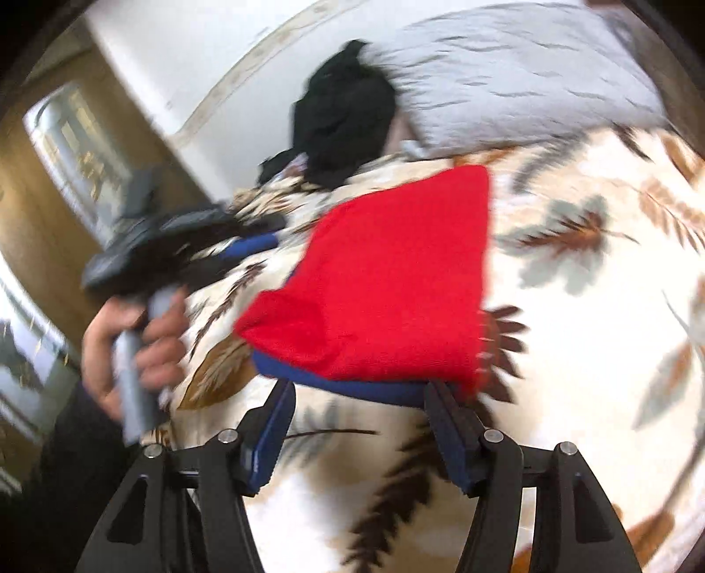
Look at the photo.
Input: For this image, determine the depth of the point at <245, 472>.
Output: 65 mm
Input: From the camera's point of view, is the point at <312, 242> or the point at <342, 393> farther away?
Output: the point at <312, 242>
Input: What is the depth value of the point at <556, 440>?
Output: 109 mm
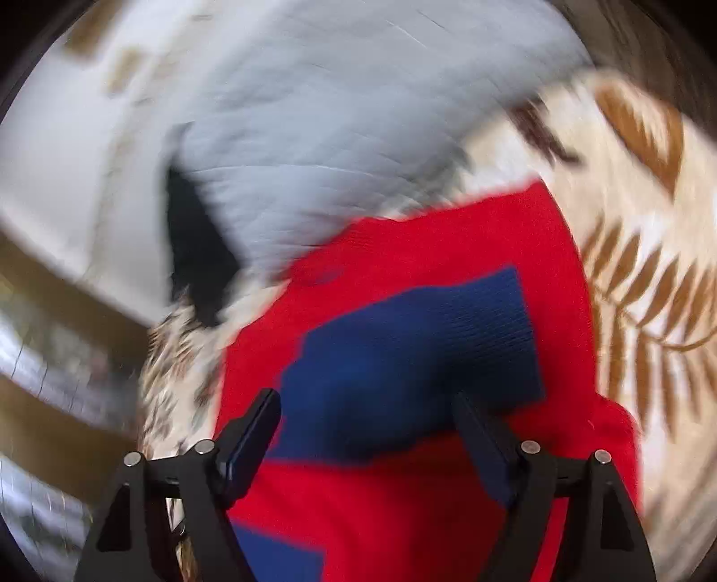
Input: For this image, determine the depth of the point at <321, 90>.
Output: 233 mm
Input: From the camera's point of view, is the point at <322, 464> or the point at <475, 383> farther away?
Output: the point at <322, 464>
Input: What is the depth value of the point at <248, 273>?
Output: 505 mm
